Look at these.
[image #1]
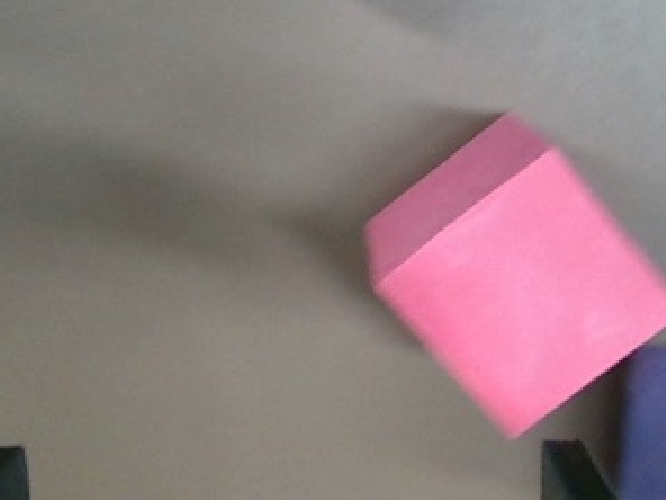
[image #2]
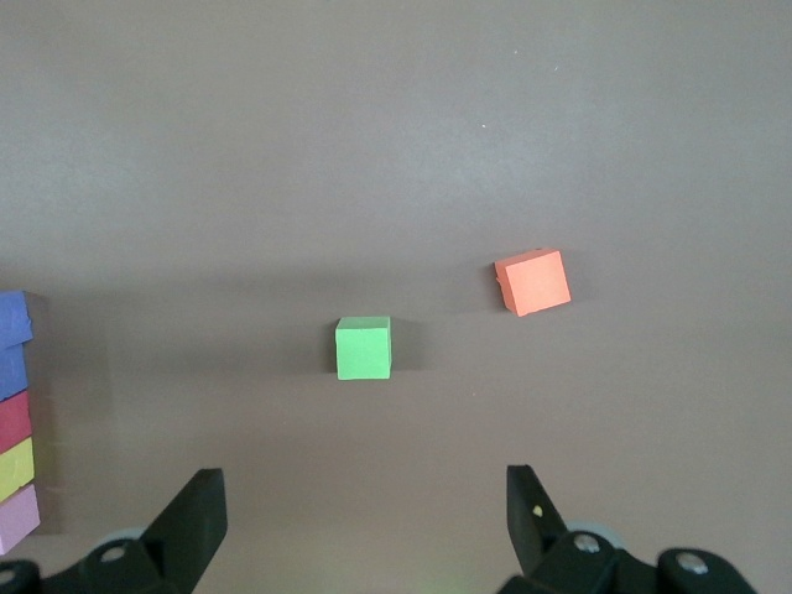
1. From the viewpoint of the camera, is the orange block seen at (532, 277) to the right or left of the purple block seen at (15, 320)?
right
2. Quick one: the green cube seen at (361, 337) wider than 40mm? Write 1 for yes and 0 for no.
1
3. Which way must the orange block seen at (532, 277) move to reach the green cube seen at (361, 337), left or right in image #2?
left
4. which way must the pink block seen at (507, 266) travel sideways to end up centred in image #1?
left
